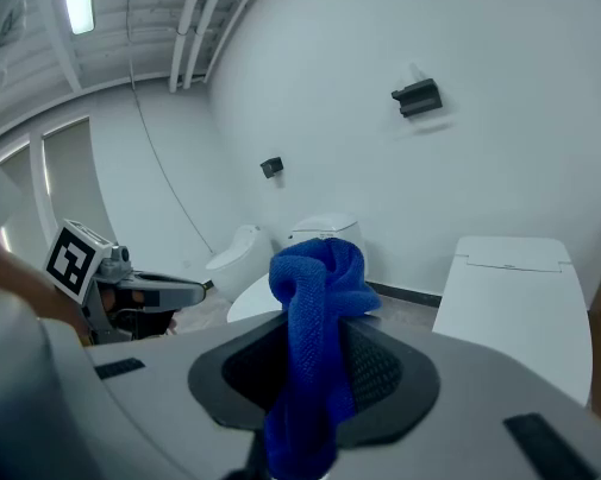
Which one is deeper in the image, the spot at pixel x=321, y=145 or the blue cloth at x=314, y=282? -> The spot at pixel x=321, y=145 lies farther out.
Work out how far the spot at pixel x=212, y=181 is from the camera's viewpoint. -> 2.10 meters from the camera.
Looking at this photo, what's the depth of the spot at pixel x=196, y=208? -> It's 2.03 meters away.
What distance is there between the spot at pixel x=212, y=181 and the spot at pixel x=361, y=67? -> roughly 2.04 meters
